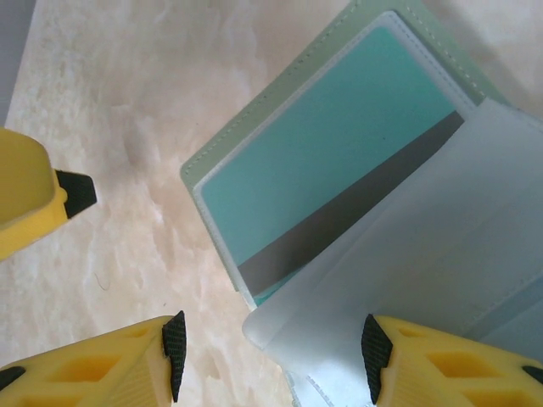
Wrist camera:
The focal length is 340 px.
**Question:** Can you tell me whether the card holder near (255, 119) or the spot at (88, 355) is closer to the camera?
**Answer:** It looks like the spot at (88, 355) is nearer.

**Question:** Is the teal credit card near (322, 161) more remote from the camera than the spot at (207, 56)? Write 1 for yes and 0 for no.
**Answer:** 0

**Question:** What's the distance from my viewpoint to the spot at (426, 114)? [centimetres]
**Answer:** Around 9.1 cm.

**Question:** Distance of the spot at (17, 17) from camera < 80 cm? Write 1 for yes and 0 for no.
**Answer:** 1

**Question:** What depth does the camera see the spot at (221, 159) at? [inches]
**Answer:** It's about 5.1 in away.

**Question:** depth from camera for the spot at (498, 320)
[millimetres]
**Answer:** Roughly 80 mm from the viewpoint.

